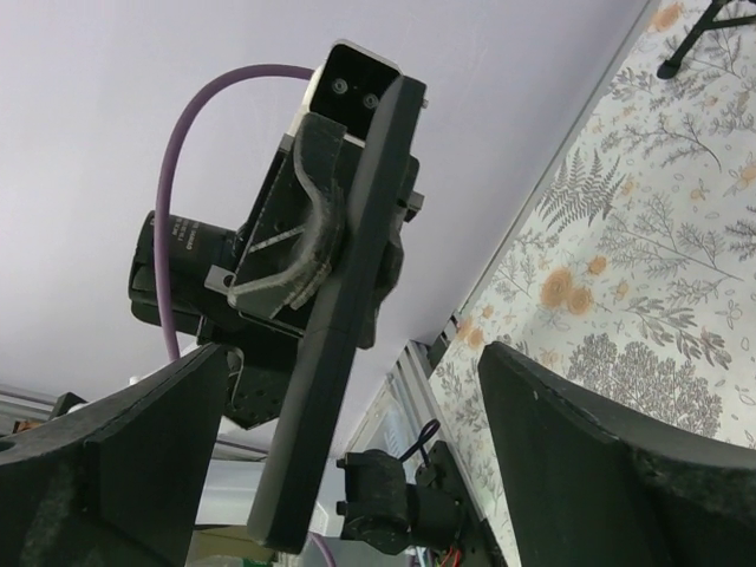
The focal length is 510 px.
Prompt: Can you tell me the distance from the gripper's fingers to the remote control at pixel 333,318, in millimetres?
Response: 16

